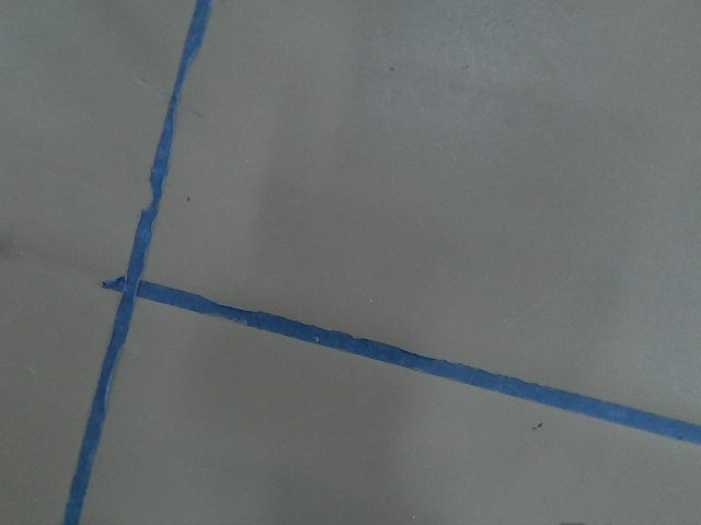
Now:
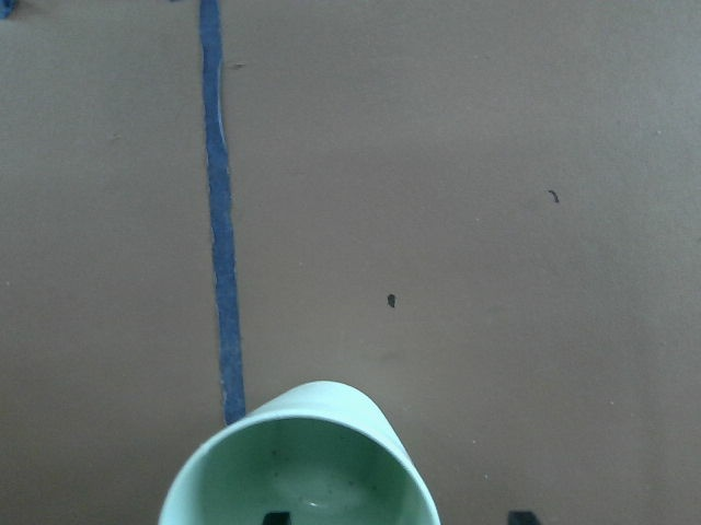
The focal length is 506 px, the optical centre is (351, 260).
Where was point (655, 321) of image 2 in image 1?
out of view
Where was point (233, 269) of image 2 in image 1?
[83, 497]
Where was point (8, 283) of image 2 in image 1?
out of view
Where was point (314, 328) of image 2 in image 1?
out of view
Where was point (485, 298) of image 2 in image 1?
out of view
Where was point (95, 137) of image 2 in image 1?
[19, 365]
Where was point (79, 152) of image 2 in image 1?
[4, 372]
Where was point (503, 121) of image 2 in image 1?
[307, 464]
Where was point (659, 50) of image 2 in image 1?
[439, 455]
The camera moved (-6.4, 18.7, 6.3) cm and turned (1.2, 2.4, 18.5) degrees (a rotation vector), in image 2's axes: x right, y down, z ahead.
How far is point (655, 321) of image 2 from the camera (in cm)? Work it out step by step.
Same point in image 1: out of view, so can't triangulate
Depth by eye ≈ 21.7 cm
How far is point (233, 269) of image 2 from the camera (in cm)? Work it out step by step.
Same point in image 1: (83, 497)
Lens distortion: small
Corrected for the turn = (83, 497) rotated by (-1.2, -2.4, -18.5) degrees = (147, 594)
Disparity in y = 594 − 269 = 325 px
Pixels from centre = 594 − 260 = 334 px
Depth = (focal length × move down − pixels from centre × move ahead) / disparity = (506 × 18.7 − 334 × 6.3) / 325 = (9462.2 − 2104.2) / 325 = 7358 / 325 = 22.6 cm
